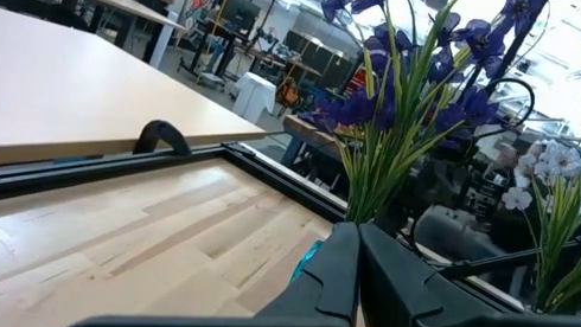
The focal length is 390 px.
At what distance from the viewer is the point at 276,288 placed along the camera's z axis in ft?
1.528

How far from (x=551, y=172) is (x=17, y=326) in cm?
55.1

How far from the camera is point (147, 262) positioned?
409 millimetres

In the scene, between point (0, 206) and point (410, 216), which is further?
point (410, 216)

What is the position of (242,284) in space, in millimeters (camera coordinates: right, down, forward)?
(-54, 139, 442)

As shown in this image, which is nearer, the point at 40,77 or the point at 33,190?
the point at 33,190

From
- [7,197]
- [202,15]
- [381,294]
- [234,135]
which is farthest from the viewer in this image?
[202,15]

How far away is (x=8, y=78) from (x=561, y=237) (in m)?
0.888

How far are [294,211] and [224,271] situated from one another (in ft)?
0.965

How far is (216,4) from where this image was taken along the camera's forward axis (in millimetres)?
4999

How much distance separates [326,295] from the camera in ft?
0.210

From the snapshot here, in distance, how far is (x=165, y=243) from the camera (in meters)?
0.455

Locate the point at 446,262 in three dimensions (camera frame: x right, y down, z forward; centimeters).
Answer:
(31.9, 20.2, 75.0)

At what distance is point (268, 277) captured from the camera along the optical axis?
0.480 meters

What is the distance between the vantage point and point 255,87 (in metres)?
5.241

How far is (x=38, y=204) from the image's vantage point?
0.421 m

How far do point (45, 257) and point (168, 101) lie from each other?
76.4 centimetres

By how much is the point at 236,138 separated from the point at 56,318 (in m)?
0.806

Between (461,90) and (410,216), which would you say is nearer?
(461,90)

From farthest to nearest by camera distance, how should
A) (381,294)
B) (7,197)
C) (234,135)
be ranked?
(234,135) → (7,197) → (381,294)

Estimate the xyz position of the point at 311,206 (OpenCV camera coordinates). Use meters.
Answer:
(0.044, 0.088, 0.780)

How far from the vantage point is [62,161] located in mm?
591

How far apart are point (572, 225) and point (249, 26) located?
500.5 centimetres
